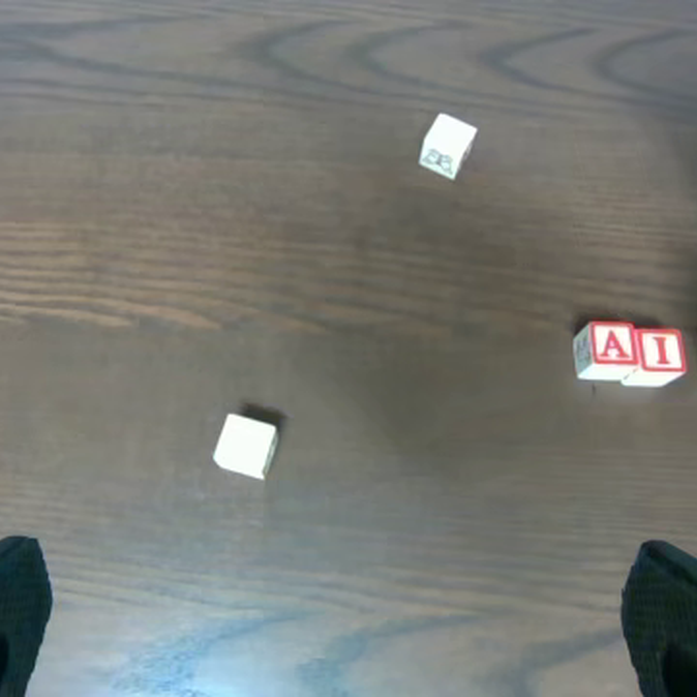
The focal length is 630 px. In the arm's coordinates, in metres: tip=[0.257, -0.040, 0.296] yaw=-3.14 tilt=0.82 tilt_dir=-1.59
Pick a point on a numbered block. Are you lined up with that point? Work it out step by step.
Numbered block: pixel (659, 341)
Spot straight below the gripper: (314, 586)
Offset right in the picture ≈ 0.219 m
Offset up in the picture ≈ 0.151 m
Picture right, in the arm's axes = (cos(yaw), sin(yaw)) = (cos(-3.14), sin(-3.14)) = (-1.000, -0.002)
Picture up, in the arm's axes = (-sin(yaw), cos(yaw)) = (0.002, -1.000)
Move = offset right × picture right + offset up × picture up = 0.219 × (-1.000, -0.002) + 0.151 × (0.002, -1.000) = (-0.219, -0.151) m
New position = tip + move = (0.257, -0.040) + (-0.219, -0.151) = (0.038, -0.191) m
Distance to move = √((-0.219)² + (-0.151)²) = 0.266 m
Lined up (within 0.02 m)? 0.266 ≥ 0.02, so no
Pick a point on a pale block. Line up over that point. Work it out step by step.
Pale block: pixel (250, 436)
Spot straight below the gripper: (314, 586)
Offset right in the picture ≈ -0.041 m
Offset up in the picture ≈ 0.085 m
Picture right, in the arm's axes = (cos(yaw), sin(yaw)) = (cos(-3.14), sin(-3.14)) = (-1.000, -0.002)
Picture up, in the arm's axes = (-sin(yaw), cos(yaw)) = (0.002, -1.000)
Move = offset right × picture right + offset up × picture up = -0.041 × (-1.000, -0.002) + 0.085 × (0.002, -1.000) = (0.041, -0.085) m
New position = tip + move = (0.257, -0.040) + (0.041, -0.085) = (0.298, -0.125) m
Distance to move = √(0.041² + (-0.085)²) = 0.094 m
Lined up already (within 0.02 m)? 0.094 ≥ 0.02, so no
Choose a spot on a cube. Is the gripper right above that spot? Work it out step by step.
Cube: pixel (606, 351)
Spot straight below the gripper: (314, 586)
Offset right in the picture ≈ 0.184 m
Offset up in the picture ≈ 0.144 m
Picture right, in the arm's axes = (cos(yaw), sin(yaw)) = (cos(-3.14), sin(-3.14)) = (-1.000, -0.002)
Picture up, in the arm's axes = (-sin(yaw), cos(yaw)) = (0.002, -1.000)
Move = offset right × picture right + offset up × picture up = 0.184 × (-1.000, -0.002) + 0.144 × (0.002, -1.000) = (-0.184, -0.144) m
New position = tip + move = (0.257, -0.040) + (-0.184, -0.144) = (0.073, -0.184) m
Distance to move = √((-0.184)² + (-0.144)²) = 0.234 m
Lined up (within 0.02 m)? 0.234 ≥ 0.02, so no
